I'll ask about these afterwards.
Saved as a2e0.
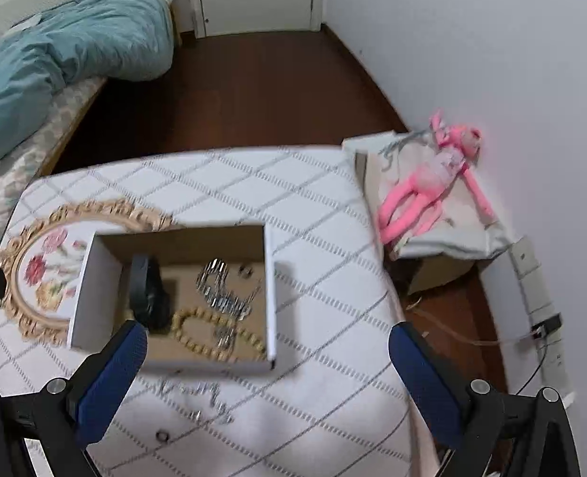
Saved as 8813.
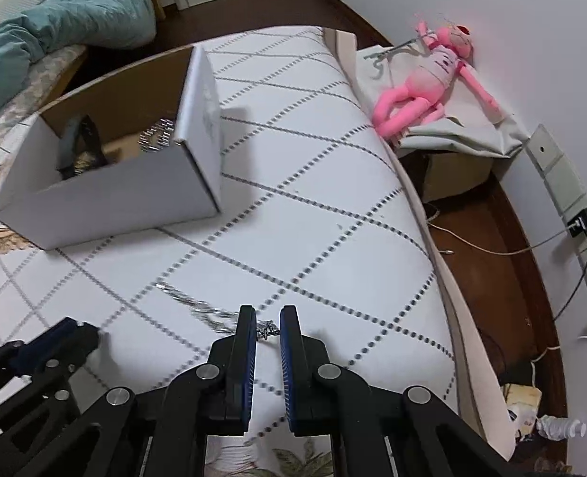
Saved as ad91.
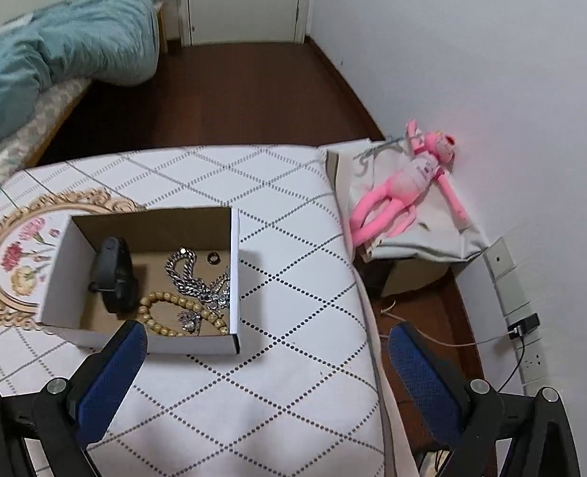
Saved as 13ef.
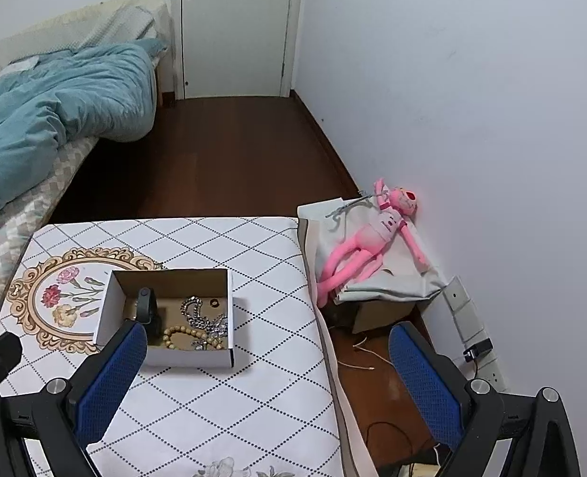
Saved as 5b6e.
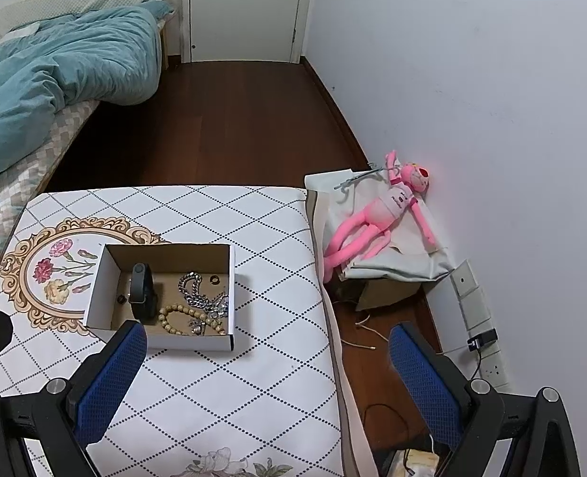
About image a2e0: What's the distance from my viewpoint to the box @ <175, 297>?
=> 28.1 cm
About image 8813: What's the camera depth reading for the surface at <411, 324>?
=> 14.9 cm
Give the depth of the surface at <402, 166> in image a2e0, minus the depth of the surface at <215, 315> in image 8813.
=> 58.3 cm
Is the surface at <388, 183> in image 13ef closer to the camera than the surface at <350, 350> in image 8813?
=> Nope
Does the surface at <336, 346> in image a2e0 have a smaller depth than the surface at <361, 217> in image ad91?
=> Yep
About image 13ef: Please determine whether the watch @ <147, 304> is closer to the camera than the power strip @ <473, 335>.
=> Yep
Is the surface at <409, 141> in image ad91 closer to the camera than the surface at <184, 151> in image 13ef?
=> Yep
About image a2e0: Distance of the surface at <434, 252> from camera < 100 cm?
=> Yep
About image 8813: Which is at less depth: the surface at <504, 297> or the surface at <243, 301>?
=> The surface at <243, 301>
